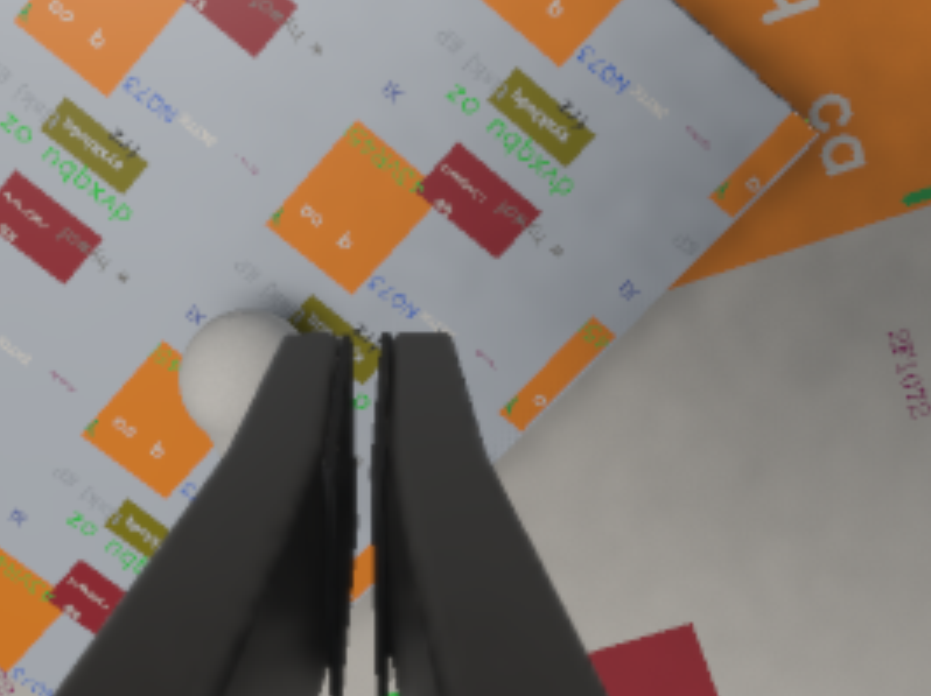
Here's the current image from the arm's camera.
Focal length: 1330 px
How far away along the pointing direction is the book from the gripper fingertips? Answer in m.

0.111 m

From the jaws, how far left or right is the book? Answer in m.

Left: 0.031 m

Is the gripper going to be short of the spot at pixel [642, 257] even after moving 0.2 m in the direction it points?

Nope

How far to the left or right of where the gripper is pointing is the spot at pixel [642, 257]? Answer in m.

Right: 0.042 m

